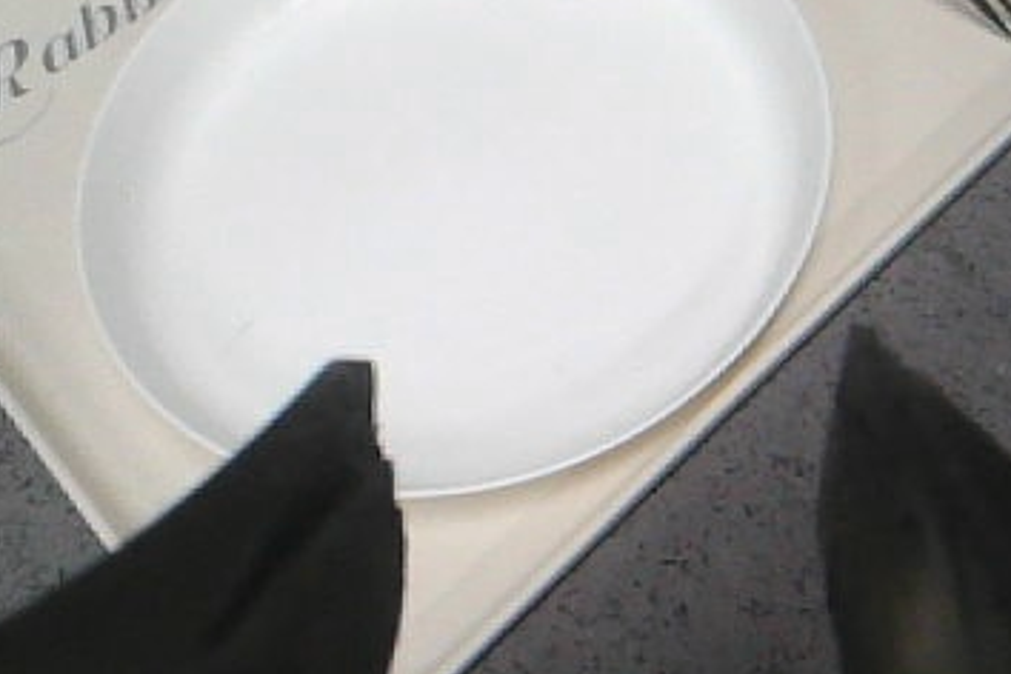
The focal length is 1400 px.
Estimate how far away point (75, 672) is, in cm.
7.2
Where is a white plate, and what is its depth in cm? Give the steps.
Position in the image: (478, 132)
Opposite edges: (92, 301), (819, 59)
Size in the image = √((819 - 92)² + (301 - 59)²) = 766 px
Physical size ≈ 18.3 cm
Distance = focal length · physical size / size in the image = 1400 · 18.3 / 766 = 33.4 cm
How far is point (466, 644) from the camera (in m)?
0.286
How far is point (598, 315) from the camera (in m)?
0.330
